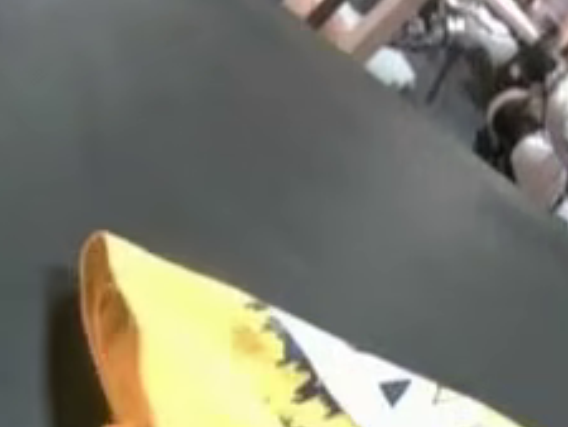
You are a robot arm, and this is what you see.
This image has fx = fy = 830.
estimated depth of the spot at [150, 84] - 0.393 m
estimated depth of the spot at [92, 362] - 0.250 m
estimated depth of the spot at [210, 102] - 0.426 m
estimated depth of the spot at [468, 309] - 0.504 m
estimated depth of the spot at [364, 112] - 0.593 m
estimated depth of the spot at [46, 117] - 0.316 m
